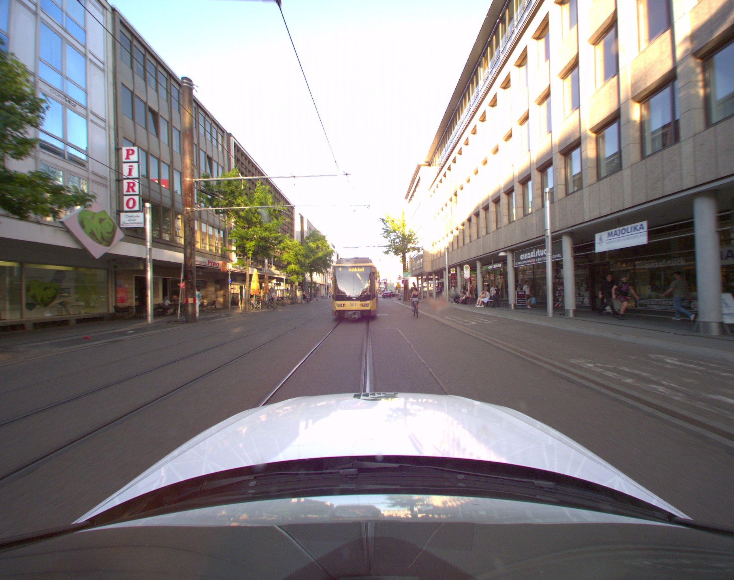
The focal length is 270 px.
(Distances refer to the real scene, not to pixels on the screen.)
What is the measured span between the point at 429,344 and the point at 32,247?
1548cm

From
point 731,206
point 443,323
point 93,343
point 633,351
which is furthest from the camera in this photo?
point 443,323

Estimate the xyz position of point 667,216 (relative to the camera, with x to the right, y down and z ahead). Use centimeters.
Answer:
(1101, -264, 1026)

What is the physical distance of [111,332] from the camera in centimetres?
1112

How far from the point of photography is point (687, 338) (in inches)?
262

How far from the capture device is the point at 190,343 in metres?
8.94

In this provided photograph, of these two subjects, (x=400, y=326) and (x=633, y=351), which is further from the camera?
(x=400, y=326)

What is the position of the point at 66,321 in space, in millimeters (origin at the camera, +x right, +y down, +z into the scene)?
(-14327, 1519, 12873)

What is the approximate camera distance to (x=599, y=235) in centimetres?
1092

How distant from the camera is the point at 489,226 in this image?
21.0m

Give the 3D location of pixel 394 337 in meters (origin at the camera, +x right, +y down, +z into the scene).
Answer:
(0.74, 1.59, 9.06)

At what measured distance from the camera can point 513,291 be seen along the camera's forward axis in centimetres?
2145

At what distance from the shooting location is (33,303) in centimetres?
1237

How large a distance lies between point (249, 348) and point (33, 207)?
6.83 m

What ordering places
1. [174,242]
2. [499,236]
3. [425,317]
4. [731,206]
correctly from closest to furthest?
[731,206] < [425,317] < [499,236] < [174,242]

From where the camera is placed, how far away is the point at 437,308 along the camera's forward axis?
22.4 meters

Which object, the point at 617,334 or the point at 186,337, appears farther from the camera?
the point at 186,337

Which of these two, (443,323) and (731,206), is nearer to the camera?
(731,206)

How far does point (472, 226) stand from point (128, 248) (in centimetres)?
2245

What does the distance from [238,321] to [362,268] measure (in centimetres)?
773

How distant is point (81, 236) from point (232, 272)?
12.2 m

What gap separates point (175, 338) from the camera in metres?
9.85

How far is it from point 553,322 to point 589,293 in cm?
745
